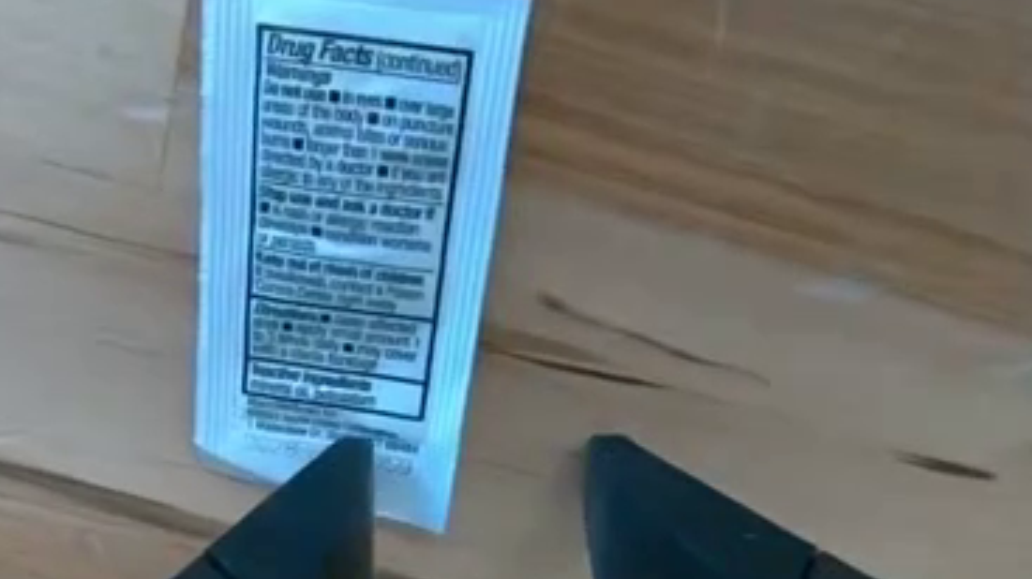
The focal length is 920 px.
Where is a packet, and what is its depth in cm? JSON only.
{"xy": [361, 63], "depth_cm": 8.4}
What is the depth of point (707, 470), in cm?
10.0
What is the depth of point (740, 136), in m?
0.08
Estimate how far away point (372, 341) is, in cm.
9.7
